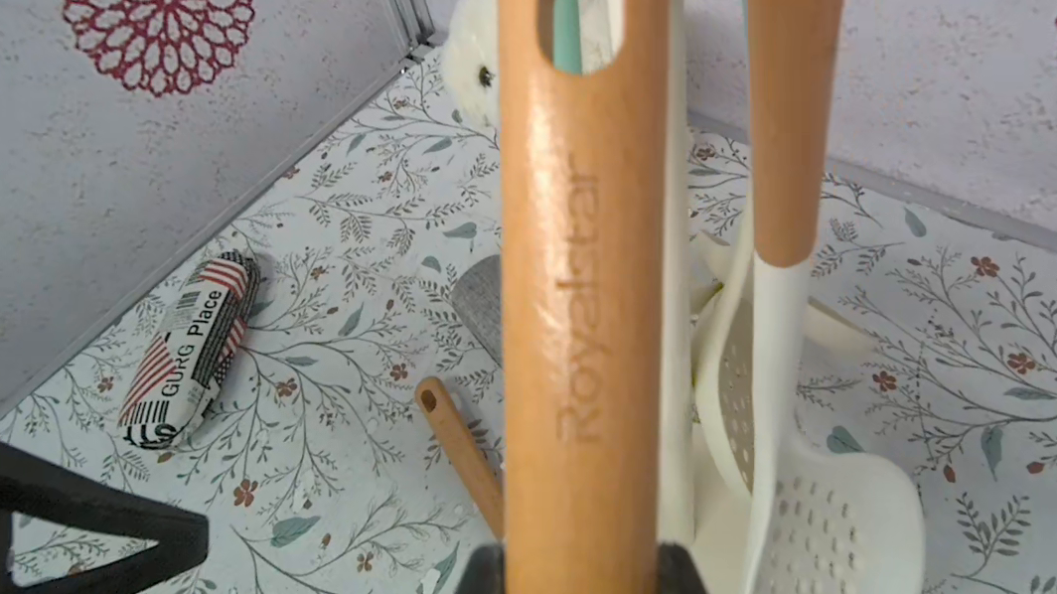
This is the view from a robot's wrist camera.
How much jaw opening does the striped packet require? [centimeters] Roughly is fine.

6 cm

